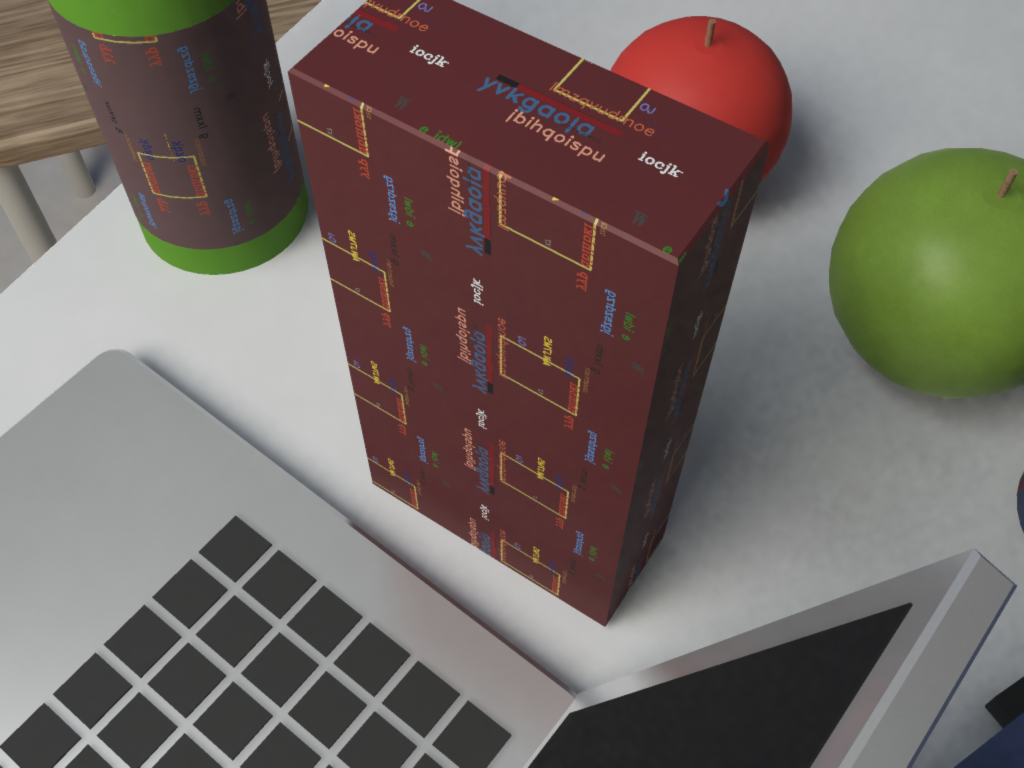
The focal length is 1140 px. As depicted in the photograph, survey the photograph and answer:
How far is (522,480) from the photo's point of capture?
309 millimetres

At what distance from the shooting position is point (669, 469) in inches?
12.24

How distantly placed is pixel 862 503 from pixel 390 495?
0.514ft

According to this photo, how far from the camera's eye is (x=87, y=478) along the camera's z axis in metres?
0.368

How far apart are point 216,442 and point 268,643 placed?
0.073 m

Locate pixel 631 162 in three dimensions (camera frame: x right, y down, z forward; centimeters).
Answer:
(2.3, -4.2, 21.7)

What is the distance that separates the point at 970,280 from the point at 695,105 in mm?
112

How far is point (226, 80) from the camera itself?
0.359 meters

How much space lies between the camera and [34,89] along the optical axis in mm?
967

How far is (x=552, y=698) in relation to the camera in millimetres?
330

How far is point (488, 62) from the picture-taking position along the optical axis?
0.232 meters

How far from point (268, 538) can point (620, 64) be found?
21.0 centimetres

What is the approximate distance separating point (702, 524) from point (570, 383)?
0.443 ft

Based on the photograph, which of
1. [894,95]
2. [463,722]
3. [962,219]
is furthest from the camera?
[894,95]

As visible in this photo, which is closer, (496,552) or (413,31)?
(413,31)

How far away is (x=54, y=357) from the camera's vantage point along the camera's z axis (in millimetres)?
408

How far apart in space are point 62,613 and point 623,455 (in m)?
0.186

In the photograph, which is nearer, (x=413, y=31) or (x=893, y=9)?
(x=413, y=31)

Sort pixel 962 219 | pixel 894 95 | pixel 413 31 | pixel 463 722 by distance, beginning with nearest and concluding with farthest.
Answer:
1. pixel 413 31
2. pixel 463 722
3. pixel 962 219
4. pixel 894 95

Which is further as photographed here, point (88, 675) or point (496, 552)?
point (496, 552)

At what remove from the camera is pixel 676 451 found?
1.005 feet

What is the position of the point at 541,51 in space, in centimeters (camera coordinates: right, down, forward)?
(0.6, -6.8, 23.3)

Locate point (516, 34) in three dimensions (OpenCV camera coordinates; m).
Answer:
(0.001, -0.072, 0.236)
